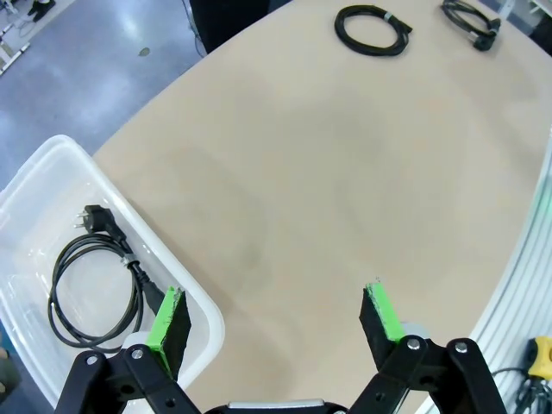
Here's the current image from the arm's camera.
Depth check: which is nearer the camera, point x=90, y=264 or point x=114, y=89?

point x=90, y=264

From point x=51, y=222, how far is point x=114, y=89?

1590 millimetres

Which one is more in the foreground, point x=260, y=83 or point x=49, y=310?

point x=49, y=310

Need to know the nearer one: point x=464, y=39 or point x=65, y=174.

point x=65, y=174

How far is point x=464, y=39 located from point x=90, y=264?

825 millimetres

